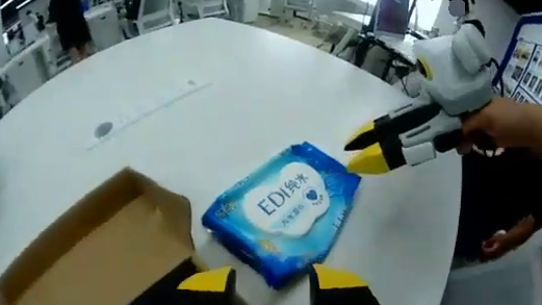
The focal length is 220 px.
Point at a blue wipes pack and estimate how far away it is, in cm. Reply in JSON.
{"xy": [280, 217], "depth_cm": 22.2}
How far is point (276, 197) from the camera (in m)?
0.235
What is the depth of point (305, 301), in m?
0.202
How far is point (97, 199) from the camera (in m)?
0.195
